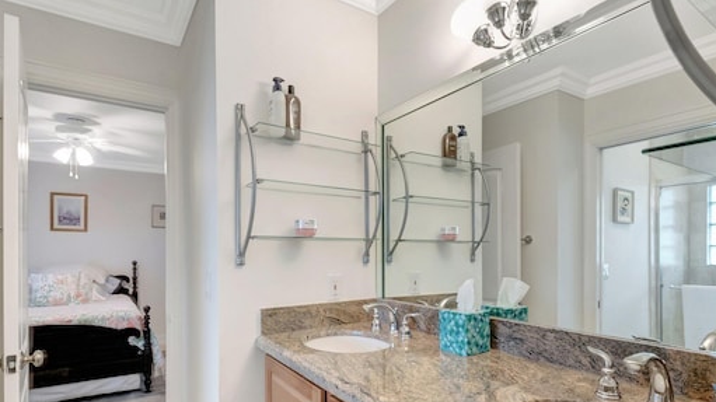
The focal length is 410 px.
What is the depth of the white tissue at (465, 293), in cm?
153.8
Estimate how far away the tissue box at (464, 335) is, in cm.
140.1
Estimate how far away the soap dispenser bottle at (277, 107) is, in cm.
167.9
